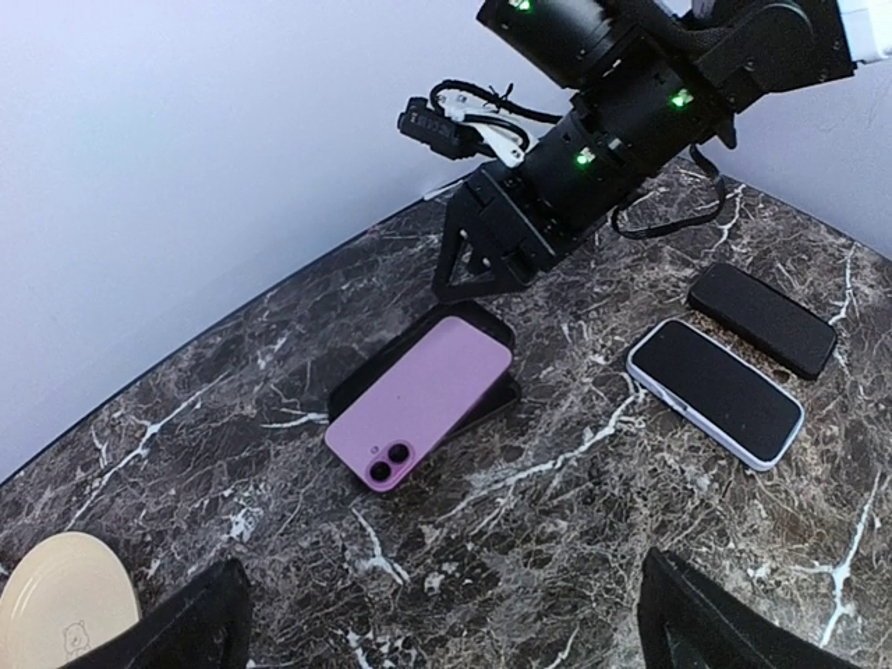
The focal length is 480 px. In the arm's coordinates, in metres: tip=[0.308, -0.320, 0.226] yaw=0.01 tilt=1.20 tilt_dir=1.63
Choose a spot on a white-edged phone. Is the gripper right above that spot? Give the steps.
White-edged phone: at (683, 365)
Spot straight below the gripper: (496, 668)
Gap right in the image ≈ 0.171 m
Gap up in the image ≈ 0.204 m
Image right, in the arm's axes = (cos(yaw), sin(yaw)) = (cos(0.01), sin(0.01)) = (1.000, 0.010)
Image up, in the arm's axes = (-sin(yaw), cos(yaw)) = (-0.010, 1.000)
Move = gap right × image right + gap up × image up = 0.171 × (1.000, 0.010) + 0.204 × (-0.010, 1.000) = (0.169, 0.206) m
New position = tip + move = (0.308, -0.320) + (0.169, 0.206) = (0.477, -0.114) m
Length of the move = √(0.169² + 0.206²) = 0.266 m
Lined up (within 0.02 m)? 0.266 ≥ 0.02, so no
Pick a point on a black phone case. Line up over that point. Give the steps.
Black phone case: at (742, 303)
Spot straight below the gripper: (496, 668)
Gap right in the image ≈ 0.259 m
Gap up in the image ≈ 0.266 m
Image right, in the arm's axes = (cos(yaw), sin(yaw)) = (cos(0.01), sin(0.01)) = (1.000, 0.010)
Image up, in the arm's axes = (-sin(yaw), cos(yaw)) = (-0.010, 1.000)
Move = gap right × image right + gap up × image up = 0.259 × (1.000, 0.010) + 0.266 × (-0.010, 1.000) = (0.256, 0.269) m
New position = tip + move = (0.308, -0.320) + (0.256, 0.269) = (0.564, -0.051) m
Length of the move = √(0.256² + 0.269²) = 0.371 m
Lined up to begin with (within 0.02 m)? 0.371 ≥ 0.02, so no
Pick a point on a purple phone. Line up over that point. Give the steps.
Purple phone: at (435, 383)
Spot straight below the gripper: (496, 668)
Gap right in the image ≈ -0.029 m
Gap up in the image ≈ 0.196 m
Image right, in the arm's axes = (cos(yaw), sin(yaw)) = (cos(0.01), sin(0.01)) = (1.000, 0.010)
Image up, in the arm's axes = (-sin(yaw), cos(yaw)) = (-0.010, 1.000)
Move = gap right × image right + gap up × image up = -0.029 × (1.000, 0.010) + 0.196 × (-0.010, 1.000) = (-0.031, 0.196) m
New position = tip + move = (0.308, -0.320) + (-0.031, 0.196) = (0.277, -0.124) m
Length of the move = √((-0.031)² + 0.196²) = 0.198 m
Lined up to begin with (within 0.02 m)? 0.198 ≥ 0.02, so no
